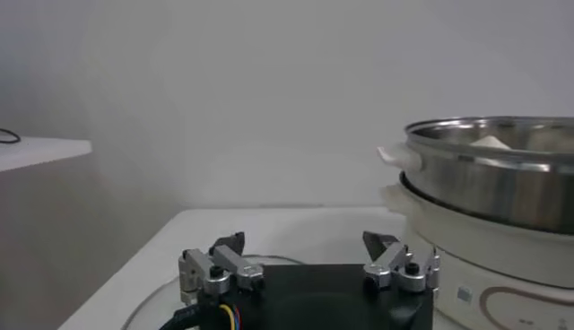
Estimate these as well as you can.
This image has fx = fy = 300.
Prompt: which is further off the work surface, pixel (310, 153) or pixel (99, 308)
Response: pixel (310, 153)

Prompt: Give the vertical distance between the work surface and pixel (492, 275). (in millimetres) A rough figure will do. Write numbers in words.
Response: ninety-five millimetres

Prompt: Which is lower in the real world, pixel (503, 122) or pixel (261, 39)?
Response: pixel (503, 122)

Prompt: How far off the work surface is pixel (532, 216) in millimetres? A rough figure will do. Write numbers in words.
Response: one hundred sixty-six millimetres

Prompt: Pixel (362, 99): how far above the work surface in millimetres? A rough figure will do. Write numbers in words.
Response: two hundred fifty millimetres

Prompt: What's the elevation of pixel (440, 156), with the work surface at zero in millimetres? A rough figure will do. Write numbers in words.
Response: two hundred eight millimetres

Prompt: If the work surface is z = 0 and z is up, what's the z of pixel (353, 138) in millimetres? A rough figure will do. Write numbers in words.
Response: one hundred sixty-five millimetres

